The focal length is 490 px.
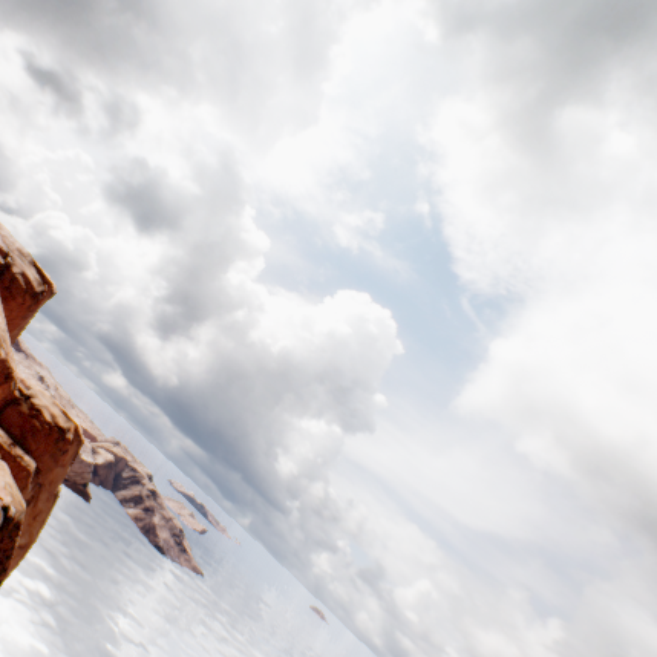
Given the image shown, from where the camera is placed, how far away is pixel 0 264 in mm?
33882

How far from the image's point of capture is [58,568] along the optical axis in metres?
73.0

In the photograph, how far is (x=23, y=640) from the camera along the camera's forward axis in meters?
51.5

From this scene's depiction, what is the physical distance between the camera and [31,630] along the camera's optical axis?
178ft

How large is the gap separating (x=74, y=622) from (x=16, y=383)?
48.0m

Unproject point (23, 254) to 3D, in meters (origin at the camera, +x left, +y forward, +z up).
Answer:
(25.26, 37.48, 6.16)

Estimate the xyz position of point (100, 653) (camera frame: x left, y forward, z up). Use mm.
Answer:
(29671, 62747, -41164)

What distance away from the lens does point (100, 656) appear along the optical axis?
62.1m

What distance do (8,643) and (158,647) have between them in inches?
1430

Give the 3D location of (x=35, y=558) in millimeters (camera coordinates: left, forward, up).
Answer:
(43114, 69600, -33184)

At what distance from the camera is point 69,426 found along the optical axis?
51.5m

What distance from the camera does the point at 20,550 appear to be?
48.8m

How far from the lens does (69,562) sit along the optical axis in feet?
256

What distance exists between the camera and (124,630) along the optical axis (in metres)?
74.4
